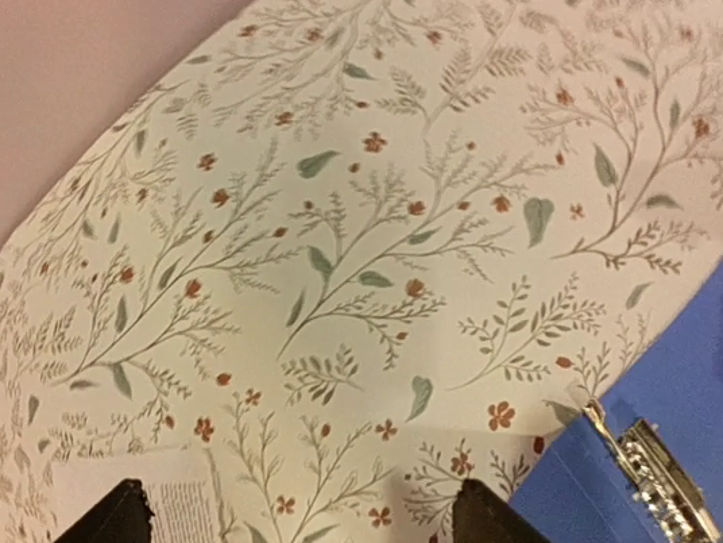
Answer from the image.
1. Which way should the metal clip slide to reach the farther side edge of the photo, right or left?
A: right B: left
B: left
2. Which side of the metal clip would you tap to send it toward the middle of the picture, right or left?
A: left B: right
B: right
